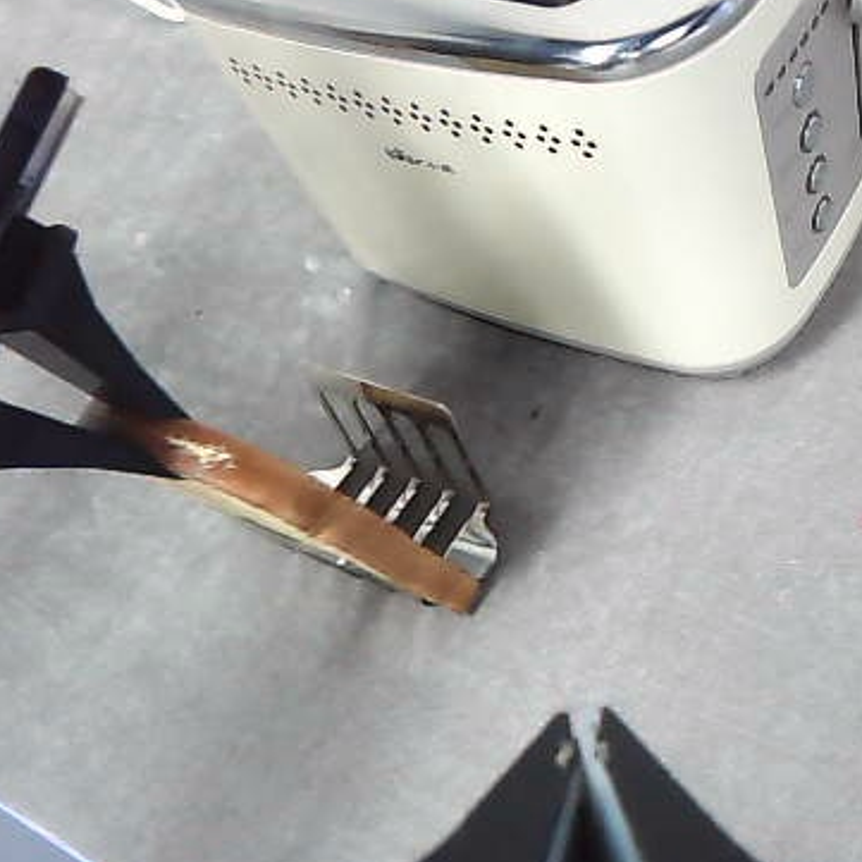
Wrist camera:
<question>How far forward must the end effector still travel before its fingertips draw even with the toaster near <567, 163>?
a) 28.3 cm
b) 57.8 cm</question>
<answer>a</answer>
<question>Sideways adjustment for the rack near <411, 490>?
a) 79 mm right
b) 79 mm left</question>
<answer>b</answer>
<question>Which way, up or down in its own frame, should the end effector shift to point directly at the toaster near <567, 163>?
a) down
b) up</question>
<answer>b</answer>
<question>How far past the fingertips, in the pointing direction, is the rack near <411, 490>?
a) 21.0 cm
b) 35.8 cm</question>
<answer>b</answer>
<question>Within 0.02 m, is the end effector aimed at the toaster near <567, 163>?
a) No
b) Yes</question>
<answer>a</answer>
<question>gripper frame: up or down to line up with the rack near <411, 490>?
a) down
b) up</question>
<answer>a</answer>
